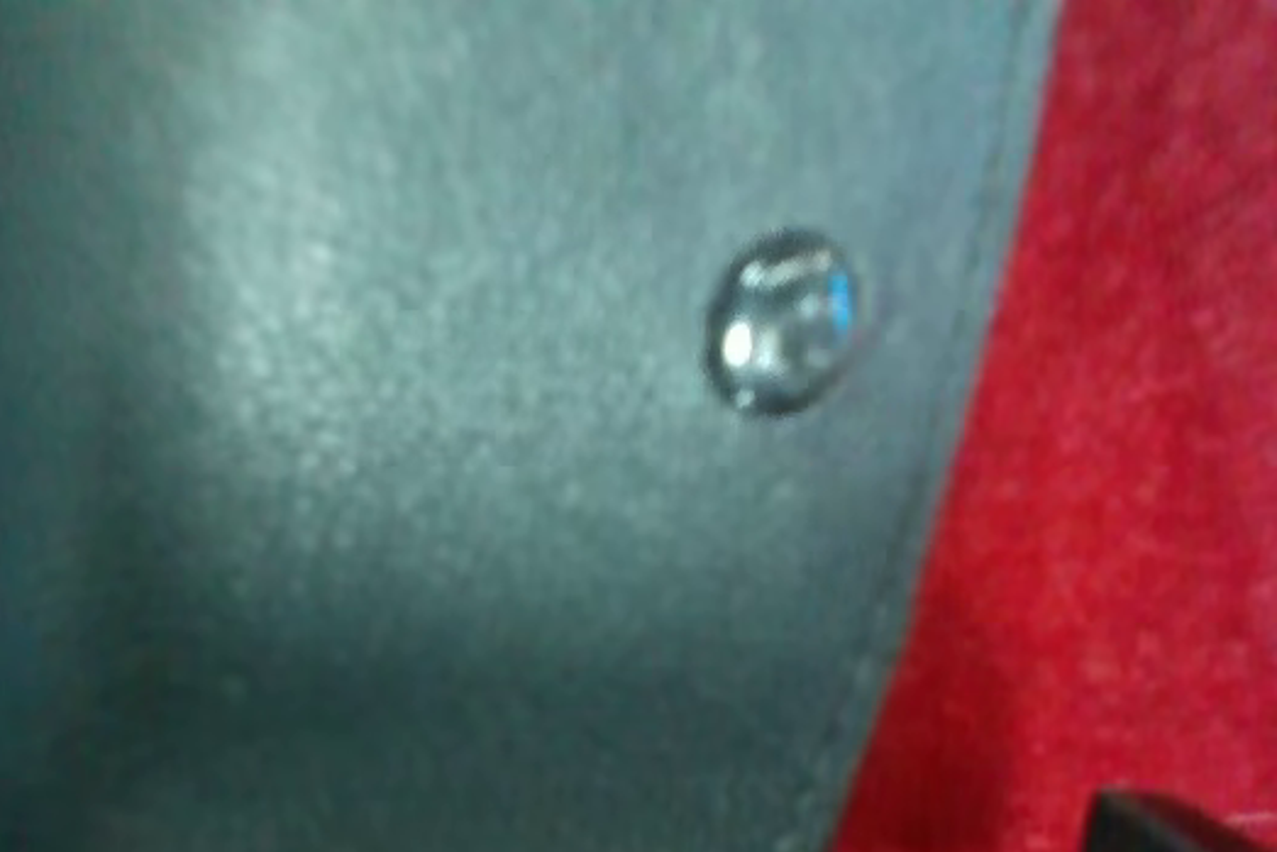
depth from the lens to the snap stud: 8.1 cm
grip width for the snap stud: 1.0 cm
